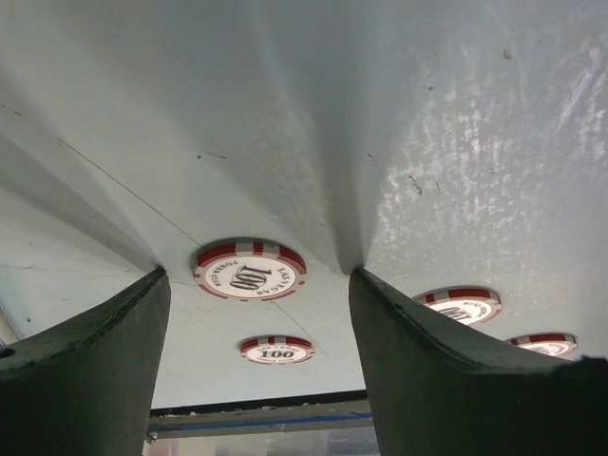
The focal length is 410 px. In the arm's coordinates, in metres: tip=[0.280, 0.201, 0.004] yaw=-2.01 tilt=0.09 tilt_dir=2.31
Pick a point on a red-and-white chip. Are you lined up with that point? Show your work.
Red-and-white chip: pixel (246, 271)
Where the gripper would land: (257, 277)
Offset right in the picture ≈ -0.003 m
Offset up in the picture ≈ 0.009 m
Picture right, in the arm's axes = (cos(yaw), sin(yaw)) = (cos(-2.01), sin(-2.01)) = (-0.425, -0.905)
Picture up, in the arm's axes = (-sin(yaw), cos(yaw)) = (0.905, -0.425)
Move = offset right * picture right + offset up * picture up = -0.003 * (-0.425, -0.905) + 0.009 * (0.905, -0.425) = (0.009, -0.001) m
Target = tip + move = (0.280, 0.201) + (0.009, -0.001) = (0.289, 0.200) m
Distance to move = sqrt(0.009^2 + (-0.001)^2) = 0.009 m
Lined up (within 0.02 m)? 0.009 < 0.02, so yes
